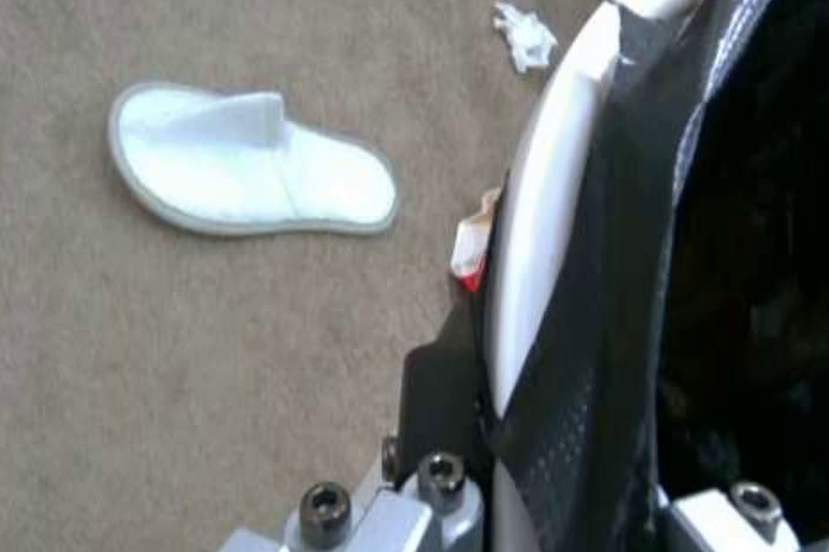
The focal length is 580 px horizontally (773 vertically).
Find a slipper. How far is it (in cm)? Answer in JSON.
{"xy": [220, 165], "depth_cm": 49.7}
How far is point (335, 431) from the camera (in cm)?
50.9
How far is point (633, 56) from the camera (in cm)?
12.8
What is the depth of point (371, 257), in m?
0.598
